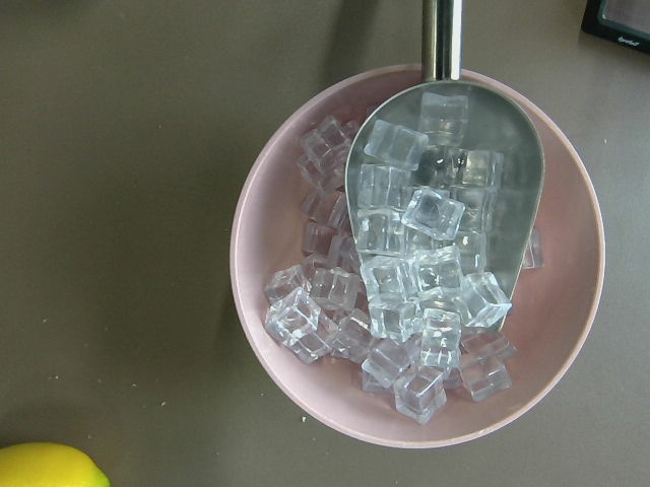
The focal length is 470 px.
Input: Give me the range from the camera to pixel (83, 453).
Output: Seen from the camera, pixel (83, 453) lies at a depth of 0.323 m.
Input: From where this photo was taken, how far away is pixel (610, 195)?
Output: Measured from the camera, pixel (610, 195) is 0.360 m away.
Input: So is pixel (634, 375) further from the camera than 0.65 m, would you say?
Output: No.
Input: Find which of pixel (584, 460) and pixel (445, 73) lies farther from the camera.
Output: When pixel (584, 460) and pixel (445, 73) are compared by camera distance, the farther is pixel (584, 460).
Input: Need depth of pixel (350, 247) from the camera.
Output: From the lens, pixel (350, 247) is about 0.293 m away.
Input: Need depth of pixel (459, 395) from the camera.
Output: The camera sees pixel (459, 395) at a depth of 0.275 m.
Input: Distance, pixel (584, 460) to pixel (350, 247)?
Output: The distance of pixel (584, 460) from pixel (350, 247) is about 0.259 m.
